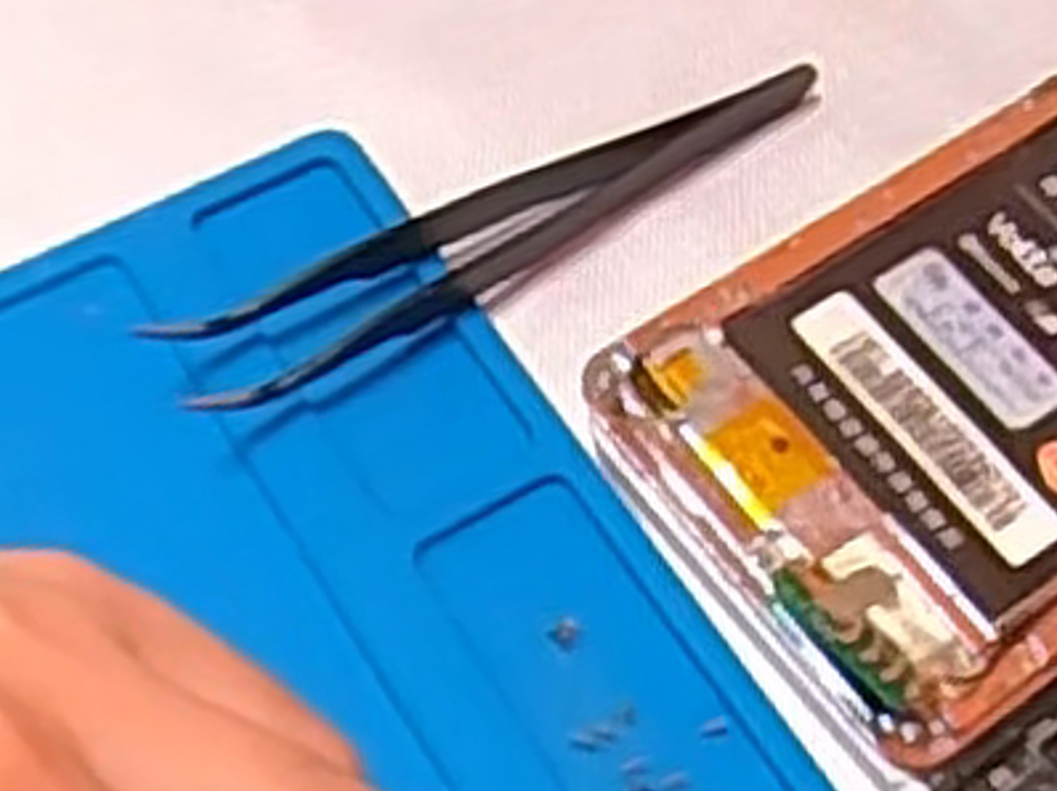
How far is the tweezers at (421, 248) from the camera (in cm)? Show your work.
Edges: (183, 344), (817, 73)
Actual size across the view: about 10.3 cm
Size in pixels = sqrt((817 - 183)^2 + (344 - 73)^2) = 689 px
Focal length: about 1970 px
Distance = focal length * actual size / size in pixels = 1970 * 10.3 / 689 = 29.4 cm
